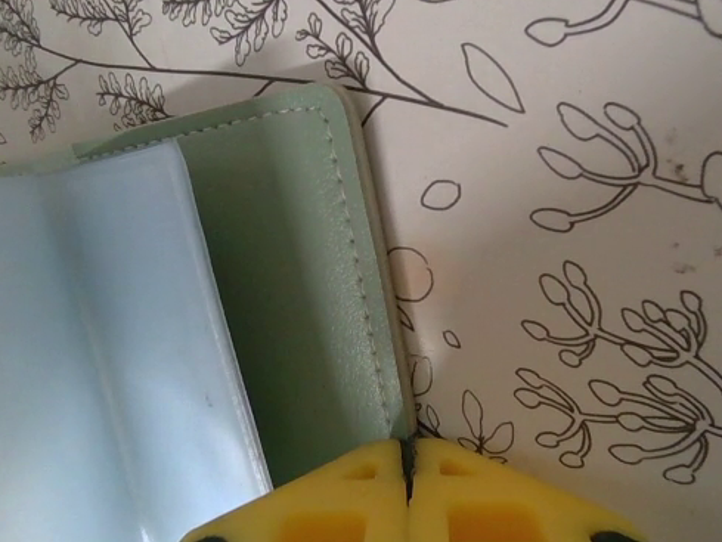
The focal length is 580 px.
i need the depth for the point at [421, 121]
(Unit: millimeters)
It's 79 mm away.
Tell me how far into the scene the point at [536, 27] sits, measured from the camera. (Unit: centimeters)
The camera is 6.7 cm from the point at [536, 27].
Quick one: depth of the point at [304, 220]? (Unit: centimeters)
Roughly 9.1 cm.
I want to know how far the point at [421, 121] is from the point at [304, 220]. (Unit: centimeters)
Approximately 2.5 cm.
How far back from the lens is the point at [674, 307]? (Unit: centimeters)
Close to 6.8 cm.
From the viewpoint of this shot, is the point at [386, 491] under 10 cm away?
Yes
